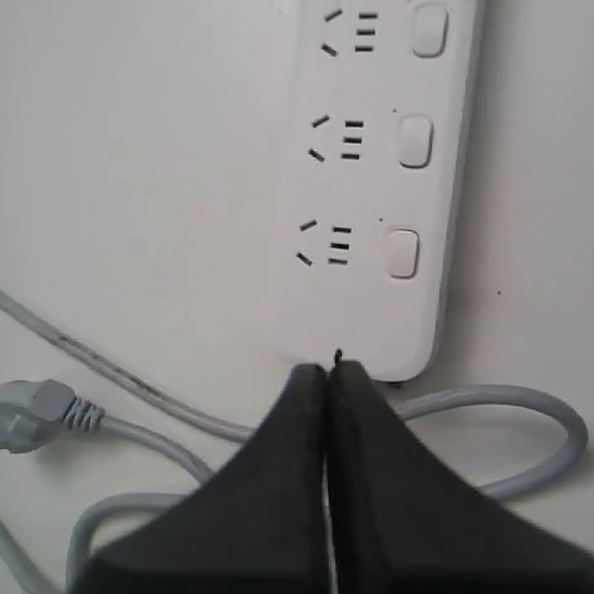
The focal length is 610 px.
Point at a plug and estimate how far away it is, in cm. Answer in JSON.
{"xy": [22, 415], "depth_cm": 28.1}
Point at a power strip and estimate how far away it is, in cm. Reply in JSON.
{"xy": [363, 186], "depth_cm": 23.2}
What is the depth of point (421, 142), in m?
0.225
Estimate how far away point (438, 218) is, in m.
0.223
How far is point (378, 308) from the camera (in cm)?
22.8
